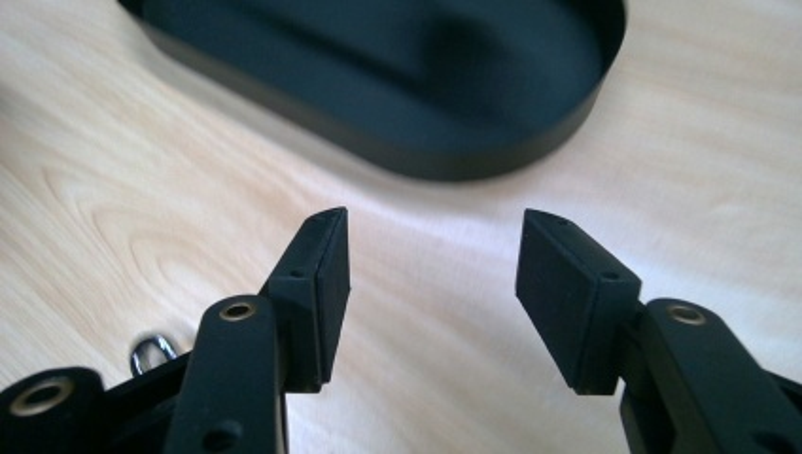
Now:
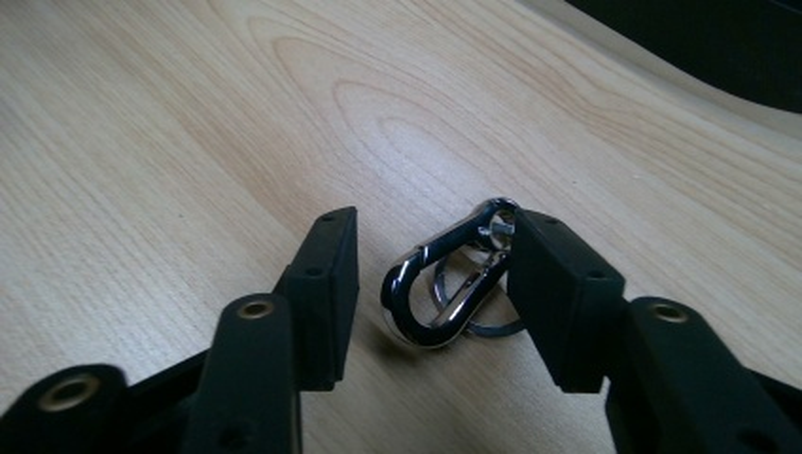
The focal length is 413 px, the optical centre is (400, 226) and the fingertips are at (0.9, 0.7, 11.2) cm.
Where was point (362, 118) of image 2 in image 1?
[148, 262]
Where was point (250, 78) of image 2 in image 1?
[78, 245]
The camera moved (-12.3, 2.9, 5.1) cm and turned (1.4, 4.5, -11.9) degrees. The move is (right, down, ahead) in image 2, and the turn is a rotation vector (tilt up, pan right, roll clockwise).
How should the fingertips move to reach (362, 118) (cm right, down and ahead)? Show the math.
Match in image 1: (148, 262)
Lens distortion: small
With the camera's turn undone = (148, 262) rotated by (-1.4, -4.5, 11.9) degrees = (98, 215)
Shift in x = 98 - 362 = -264 px
Pixels from centre = 98 - 400 = -302 px
Depth = (focal length · move right - pixels from centre · move ahead) / shift = (413 · (-12.3) - (-302) · 5.1) / (-264) = (-5079.9 - (-1540.2)) / (-264) = -3539.7 / (-264) = 13.4 cm
Right of the camera = (x - centre x) · depth / focal length = (362 - 400) · 13.4 / 413 = -1.2 cm
Down from the camera = (y - centre y) · depth / focal length = (118 - 226) · 13.4 / 413 = -3.5 cm
Offset = (right, down, depth) - fingertips = (-1.2, -3.5, 13.4) - (0.9, 0.7, 11.2) = (-2.1, -4.2, 2.2) cm
Is that point where the fingertips would close? no
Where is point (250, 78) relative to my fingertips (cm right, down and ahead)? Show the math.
Match in image 1: (78, 245)
Lens distortion: small
With the camera's turn undone = (78, 245) rotated by (-1.4, -4.5, 11.9) degrees = (25, 182)
Shift in x = 25 - 250 = -225 px
Pixels from centre = 25 - 400 = -375 px
Depth = (focal length · move right - pixels from centre · move ahead) / shift = (413 · (-12.3) - (-375) · 5.1) / (-225) = (-5079.9 - (-1912.5)) / (-225) = -3167.4 / (-225) = 14.1 cm
Right of the camera = (x - centre x) · depth / focal length = (250 - 400) · 14.1 / 413 = -5.1 cm
Down from the camera = (y - centre y) · depth / focal length = (78 - 226) · 14.1 / 413 = -5.1 cm
Offset = (right, down, depth) - fingertips = (-5.1, -5.1, 14.1) - (0.9, 0.7, 11.2) = (-6.0, -5.8, 2.9) cm
Is that point where the fingertips would close? no
